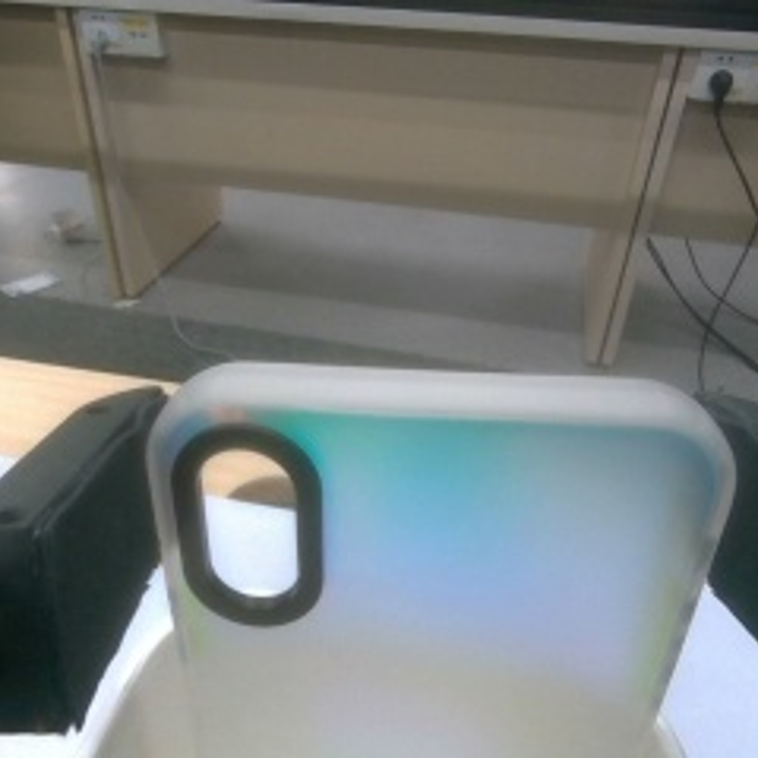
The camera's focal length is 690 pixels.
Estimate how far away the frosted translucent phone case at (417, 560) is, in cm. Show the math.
True size ≈ 6.4 cm
Endpoints: (165, 560), (709, 560)
Size in the image = 709 - 165 = 544 px
Depth = focal length × true size / size in the image = 690 × 6.4 / 544 = 8.1 cm
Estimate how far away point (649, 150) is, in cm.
130.2
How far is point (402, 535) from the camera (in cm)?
7.9
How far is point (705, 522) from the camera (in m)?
0.077
